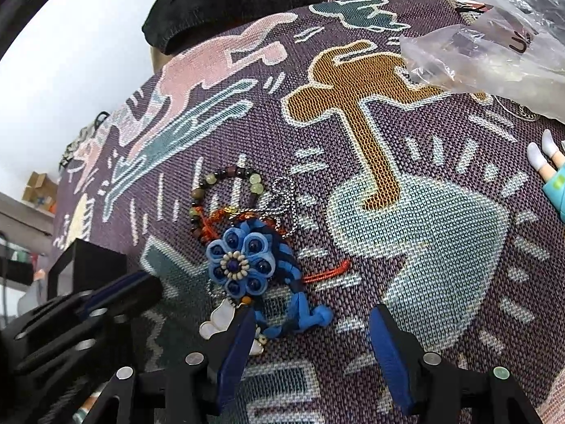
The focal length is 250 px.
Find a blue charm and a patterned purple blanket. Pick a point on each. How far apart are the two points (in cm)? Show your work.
Blue charm: at (250, 255), depth ≈ 13.1 cm
Patterned purple blanket: at (418, 185), depth ≈ 13.9 cm
Difference across the image ≈ 10.5 cm
Depth difference = 13.9 − 13.1 = 0.8 cm
Distance = √(difference across the image² + depth difference²) = √(10.5² + 0.8²) = 10.5 cm
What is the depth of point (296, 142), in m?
0.172
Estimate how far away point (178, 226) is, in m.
0.182
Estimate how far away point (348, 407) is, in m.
0.114
